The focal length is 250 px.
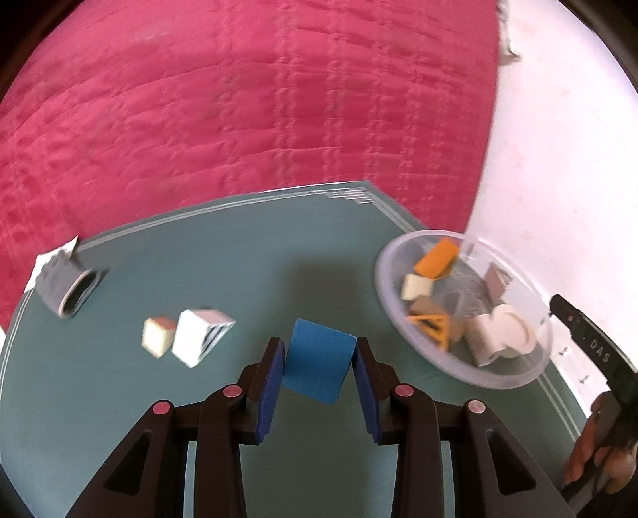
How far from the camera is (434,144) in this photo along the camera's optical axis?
20.35 inches

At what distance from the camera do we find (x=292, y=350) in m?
0.112

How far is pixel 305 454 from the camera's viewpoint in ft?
0.455

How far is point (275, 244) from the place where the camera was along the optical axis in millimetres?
318

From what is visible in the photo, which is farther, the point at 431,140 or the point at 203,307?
the point at 431,140

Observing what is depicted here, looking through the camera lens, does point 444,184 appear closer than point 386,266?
No

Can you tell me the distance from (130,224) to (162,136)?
174 mm

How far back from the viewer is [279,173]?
0.443m

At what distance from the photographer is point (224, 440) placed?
0.173 ft

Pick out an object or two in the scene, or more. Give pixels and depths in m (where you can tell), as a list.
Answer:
- white striped block (201, 335): 0.182 m
- small cream block (158, 337): 0.183 m
- red quilted bedspread (239, 100): 0.322 m
- blue block (318, 365): 0.108 m
- grey cylinder (70, 289)
- green mat (239, 255): 0.296 m

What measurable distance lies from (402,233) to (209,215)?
31.2cm

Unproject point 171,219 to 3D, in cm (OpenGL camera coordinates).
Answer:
(-25.8, 10.6, -36.1)

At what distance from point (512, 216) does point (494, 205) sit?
8.3cm

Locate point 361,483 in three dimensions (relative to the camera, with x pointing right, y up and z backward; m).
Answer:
(0.028, -0.139, -0.123)

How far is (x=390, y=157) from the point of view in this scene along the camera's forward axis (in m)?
0.506

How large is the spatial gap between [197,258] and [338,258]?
181 millimetres

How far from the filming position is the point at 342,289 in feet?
0.859
